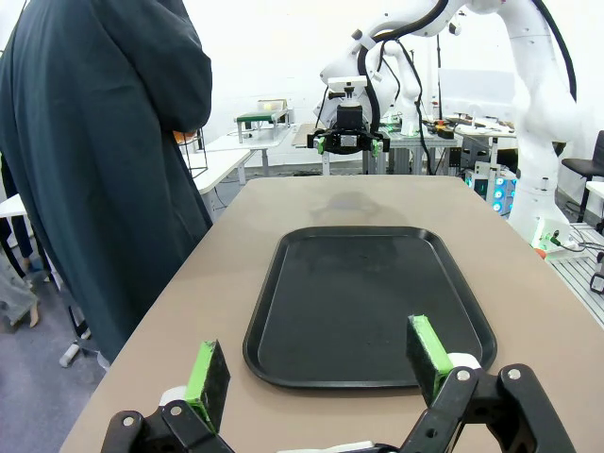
what is distance of the point at column 174, row 66 to the camera
Use cm. Answer: 44.5
Judging from the image, how far is the point at column 406, row 109 from the point at column 242, row 73 (cm)? Answer: 201.0
Depth estimate for the point at column 378, row 253, please. Use cm. Answer: 52.5
Checking: how far is the point at column 242, row 73 from my camera right now (cm)? Answer: 346.3
